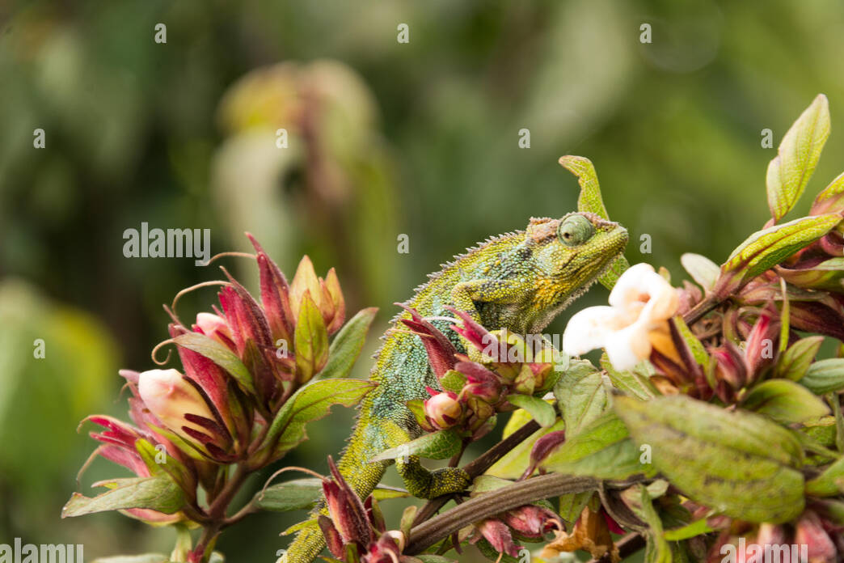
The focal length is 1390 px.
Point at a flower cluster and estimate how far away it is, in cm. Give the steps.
Pixel: (224, 388)
Opposite edges: (127, 510), (329, 273)
Size in the image = √((329 - 127)² + (510 - 273)²) = 311 px
Real size ≈ 6.5 cm
Depth = focal length × real size / size in the image = 1390 × 6.5 / 311 = 29.1 cm
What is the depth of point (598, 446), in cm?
24.2
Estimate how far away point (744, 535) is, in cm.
24.7
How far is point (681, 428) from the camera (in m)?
0.23
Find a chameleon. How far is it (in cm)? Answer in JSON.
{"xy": [406, 370], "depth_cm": 36.4}
